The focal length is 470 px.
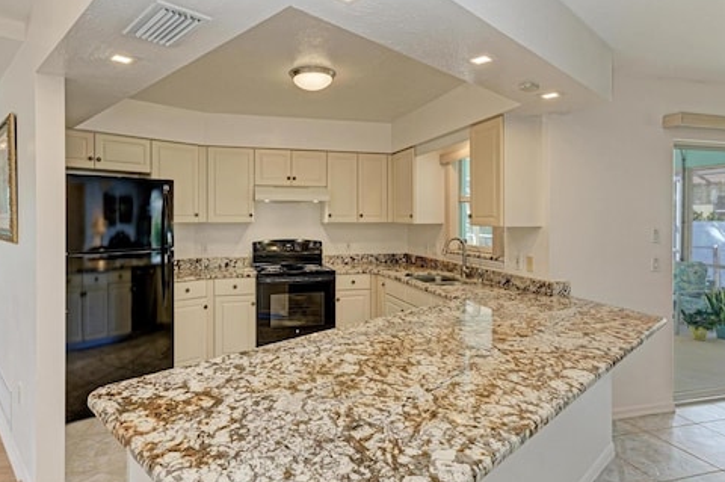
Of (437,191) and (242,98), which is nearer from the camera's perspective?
(242,98)

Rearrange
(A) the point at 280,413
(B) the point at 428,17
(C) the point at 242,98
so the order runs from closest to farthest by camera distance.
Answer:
(A) the point at 280,413, (B) the point at 428,17, (C) the point at 242,98

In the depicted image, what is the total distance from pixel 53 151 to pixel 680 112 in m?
4.07

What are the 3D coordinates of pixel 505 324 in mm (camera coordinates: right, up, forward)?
(677, -393, 2310)

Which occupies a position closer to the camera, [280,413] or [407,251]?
[280,413]

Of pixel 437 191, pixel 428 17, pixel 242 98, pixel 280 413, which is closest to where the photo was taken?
pixel 280 413

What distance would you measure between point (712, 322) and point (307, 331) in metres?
3.43

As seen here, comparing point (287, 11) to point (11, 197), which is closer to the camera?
point (287, 11)

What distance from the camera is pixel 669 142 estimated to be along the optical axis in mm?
3554

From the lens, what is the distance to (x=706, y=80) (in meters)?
3.59

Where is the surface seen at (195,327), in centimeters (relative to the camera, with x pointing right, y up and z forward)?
(-147, -75, 403)

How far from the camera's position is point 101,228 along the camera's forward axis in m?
3.15

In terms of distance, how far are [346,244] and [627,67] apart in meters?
3.03

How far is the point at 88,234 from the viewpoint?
3081 mm

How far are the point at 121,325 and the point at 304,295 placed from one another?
160 cm

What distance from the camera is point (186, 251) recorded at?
4.50m

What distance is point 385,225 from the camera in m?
5.34

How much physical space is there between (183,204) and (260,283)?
1.01 m

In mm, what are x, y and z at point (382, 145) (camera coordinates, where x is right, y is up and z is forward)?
(208, 1020, 4940)

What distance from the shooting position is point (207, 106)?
4.04m

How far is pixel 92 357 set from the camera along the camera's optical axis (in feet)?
10.4

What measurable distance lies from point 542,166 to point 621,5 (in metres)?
1.15

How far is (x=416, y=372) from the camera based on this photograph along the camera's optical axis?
1.58m
